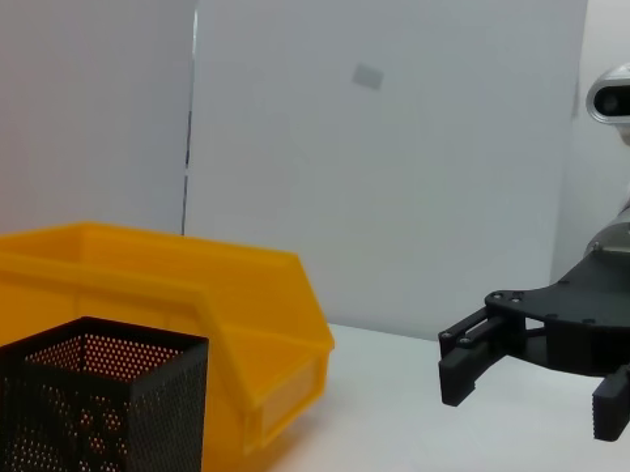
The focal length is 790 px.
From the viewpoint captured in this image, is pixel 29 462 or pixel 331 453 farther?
pixel 331 453

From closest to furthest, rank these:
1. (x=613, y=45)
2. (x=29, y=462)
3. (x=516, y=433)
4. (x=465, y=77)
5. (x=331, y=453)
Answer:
(x=29, y=462), (x=331, y=453), (x=516, y=433), (x=465, y=77), (x=613, y=45)

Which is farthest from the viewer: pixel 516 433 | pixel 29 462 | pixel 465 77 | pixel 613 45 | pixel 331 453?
pixel 613 45

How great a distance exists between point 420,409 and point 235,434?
0.221m

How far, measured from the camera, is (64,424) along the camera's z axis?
33.1cm

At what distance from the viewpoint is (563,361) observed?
39.7 centimetres

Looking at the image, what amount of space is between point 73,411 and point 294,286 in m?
0.252

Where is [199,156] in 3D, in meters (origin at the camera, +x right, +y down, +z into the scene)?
(-0.129, -0.089, 0.884)

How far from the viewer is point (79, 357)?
0.405 metres

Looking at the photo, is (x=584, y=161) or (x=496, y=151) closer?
(x=496, y=151)

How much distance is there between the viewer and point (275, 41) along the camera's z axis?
839 millimetres

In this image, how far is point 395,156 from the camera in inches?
32.32

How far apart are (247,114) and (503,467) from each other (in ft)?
1.565

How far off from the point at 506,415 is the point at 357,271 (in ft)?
0.875

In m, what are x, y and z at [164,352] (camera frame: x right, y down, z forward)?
(-0.074, 0.057, 0.392)

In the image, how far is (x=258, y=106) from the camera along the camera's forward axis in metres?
0.856

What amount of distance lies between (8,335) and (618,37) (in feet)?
7.373

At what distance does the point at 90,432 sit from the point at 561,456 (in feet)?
1.173

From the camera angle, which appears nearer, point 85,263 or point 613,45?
point 85,263

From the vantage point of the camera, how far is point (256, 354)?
0.570 meters

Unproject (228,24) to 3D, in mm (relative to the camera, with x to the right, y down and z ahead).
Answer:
(-93, -227, 851)

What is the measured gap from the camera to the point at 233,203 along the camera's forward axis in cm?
88.1

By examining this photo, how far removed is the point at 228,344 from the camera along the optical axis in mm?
439
